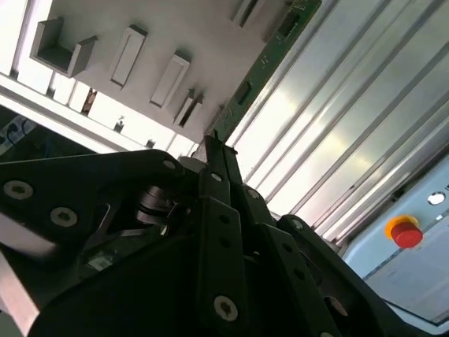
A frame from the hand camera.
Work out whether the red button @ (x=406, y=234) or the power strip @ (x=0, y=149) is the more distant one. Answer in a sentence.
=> Between the power strip @ (x=0, y=149) and the red button @ (x=406, y=234), the one that lies farther from the camera is the power strip.
